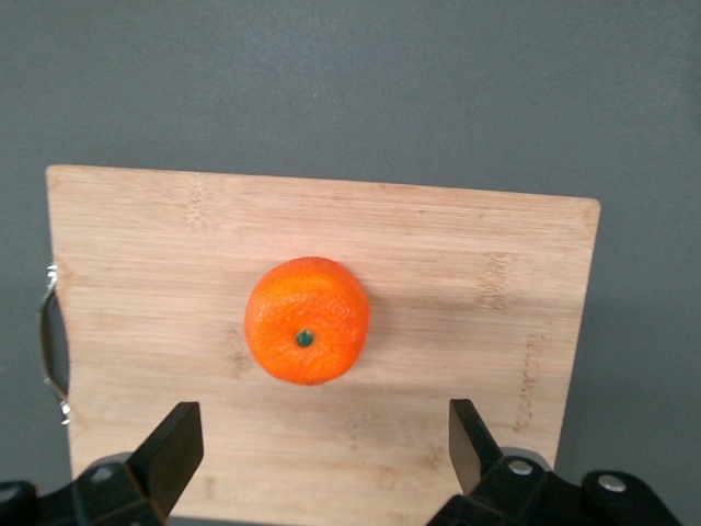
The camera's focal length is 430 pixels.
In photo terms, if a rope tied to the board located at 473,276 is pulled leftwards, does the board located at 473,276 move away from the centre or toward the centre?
toward the centre

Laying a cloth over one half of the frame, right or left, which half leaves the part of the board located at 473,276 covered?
right

